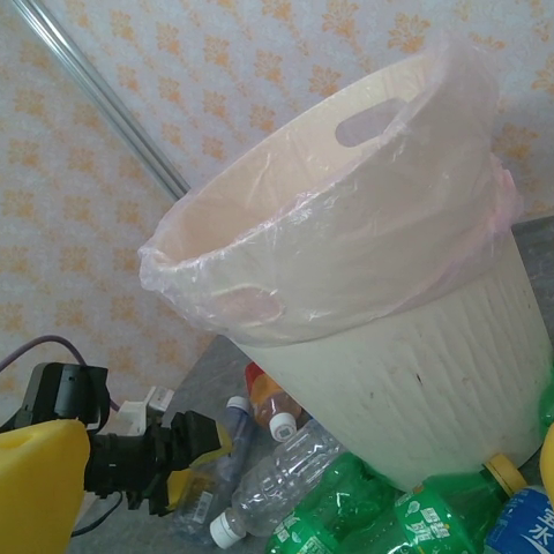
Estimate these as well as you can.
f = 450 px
Which way the blue label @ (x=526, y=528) moves to reach the bin @ (x=350, y=253), left or right in the image: left.
In this shot, the vertical image direction of the blue label with respect to the bin @ (x=350, y=253) is down.
